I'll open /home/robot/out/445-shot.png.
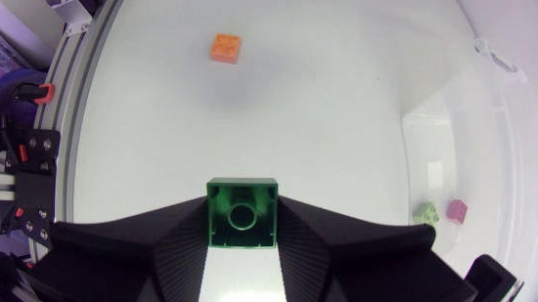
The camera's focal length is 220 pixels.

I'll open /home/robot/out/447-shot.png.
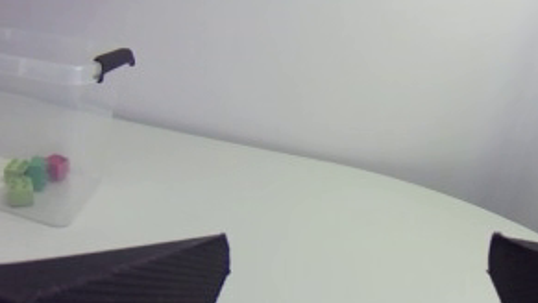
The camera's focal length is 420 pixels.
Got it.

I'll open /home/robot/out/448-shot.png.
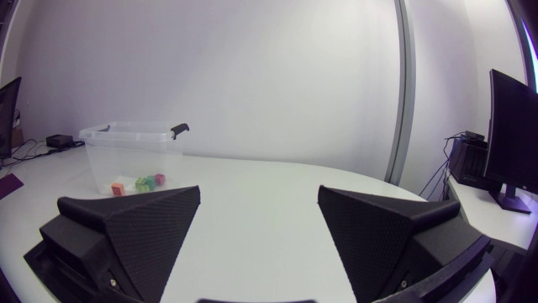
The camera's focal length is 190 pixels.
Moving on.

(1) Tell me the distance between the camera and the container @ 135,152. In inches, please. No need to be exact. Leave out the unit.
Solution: 14
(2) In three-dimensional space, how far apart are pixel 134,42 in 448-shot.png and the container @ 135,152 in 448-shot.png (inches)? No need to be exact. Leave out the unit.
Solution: 27
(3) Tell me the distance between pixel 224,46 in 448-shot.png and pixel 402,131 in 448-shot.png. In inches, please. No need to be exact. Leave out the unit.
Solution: 31
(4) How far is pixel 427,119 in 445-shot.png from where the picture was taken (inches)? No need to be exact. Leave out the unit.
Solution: 11
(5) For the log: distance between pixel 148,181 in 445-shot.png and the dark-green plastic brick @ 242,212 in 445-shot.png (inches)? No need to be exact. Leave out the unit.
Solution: 7
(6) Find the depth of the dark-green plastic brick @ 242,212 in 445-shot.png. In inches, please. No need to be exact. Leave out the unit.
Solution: 4
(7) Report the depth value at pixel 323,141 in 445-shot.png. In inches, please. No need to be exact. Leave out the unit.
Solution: 10
